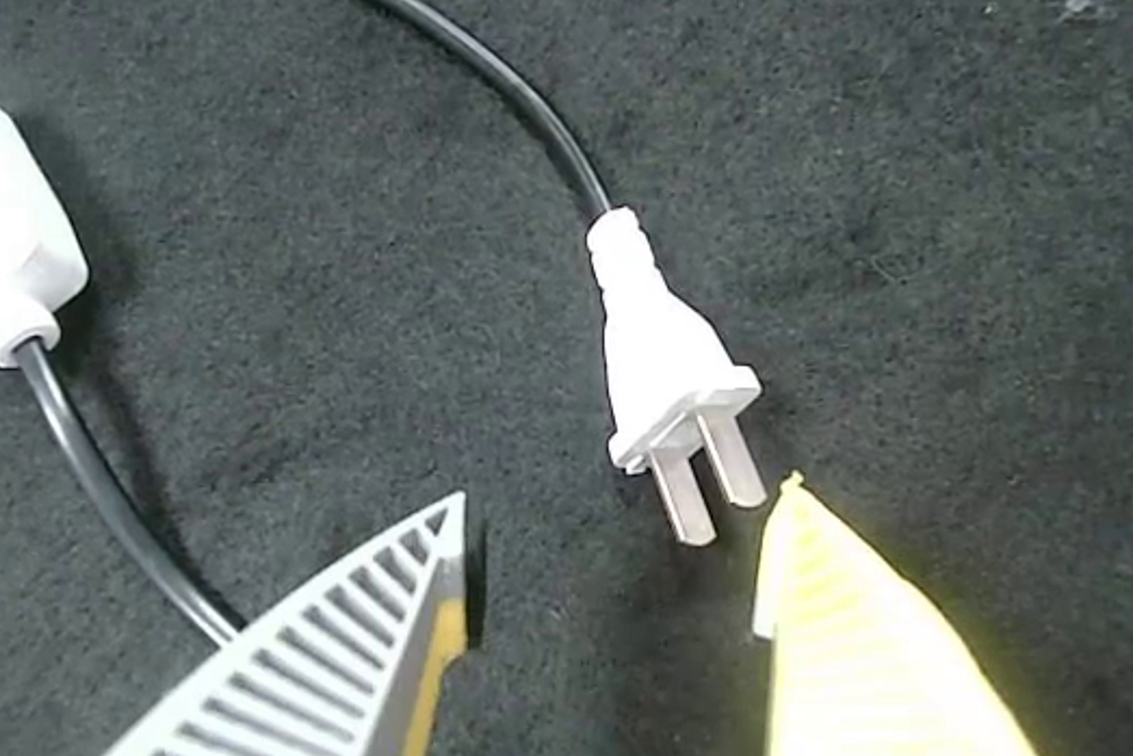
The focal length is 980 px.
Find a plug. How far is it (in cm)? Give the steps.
Pixel: (679, 393)
Edge pixels: (606, 382), (746, 367)
Span in the image = √((746 − 606)² + (382 − 367)²) = 141 px
Real span ≈ 2.1 cm
Distance = focal length × real span / span in the image = 980 × 2.1 / 141 = 14.6 cm
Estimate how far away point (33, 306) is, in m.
0.168
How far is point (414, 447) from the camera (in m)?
0.162
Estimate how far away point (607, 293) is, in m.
0.154
